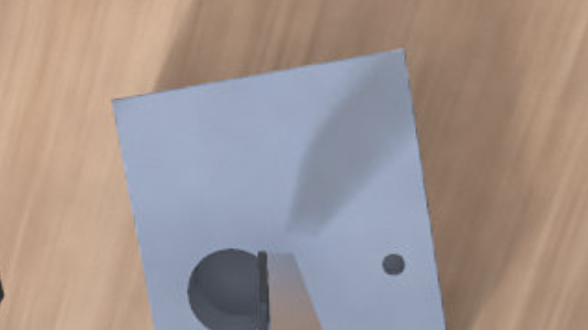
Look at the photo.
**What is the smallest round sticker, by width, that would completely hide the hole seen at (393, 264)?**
approx. 0.6 centimeters

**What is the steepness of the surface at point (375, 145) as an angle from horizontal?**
approx. 0 degrees

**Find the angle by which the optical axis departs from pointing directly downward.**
approx. 8 degrees

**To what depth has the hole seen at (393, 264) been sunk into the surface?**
approx. 0.5 centimeters

